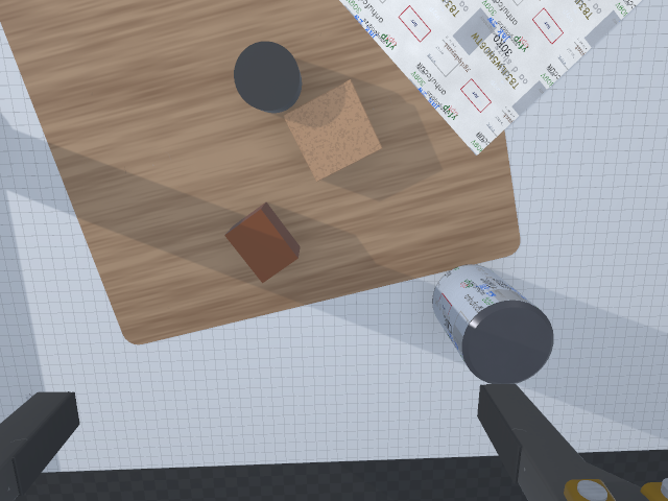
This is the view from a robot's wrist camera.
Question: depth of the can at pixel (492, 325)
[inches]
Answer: approximately 14.3 inches

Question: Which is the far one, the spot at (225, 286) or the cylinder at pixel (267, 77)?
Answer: the spot at (225, 286)

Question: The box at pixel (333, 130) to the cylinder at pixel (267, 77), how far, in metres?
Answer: approximately 0.070 metres

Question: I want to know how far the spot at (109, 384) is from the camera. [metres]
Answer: approximately 0.487 metres

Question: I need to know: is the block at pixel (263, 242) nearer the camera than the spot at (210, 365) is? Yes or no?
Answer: yes

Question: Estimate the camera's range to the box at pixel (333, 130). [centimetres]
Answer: approximately 40.0 centimetres

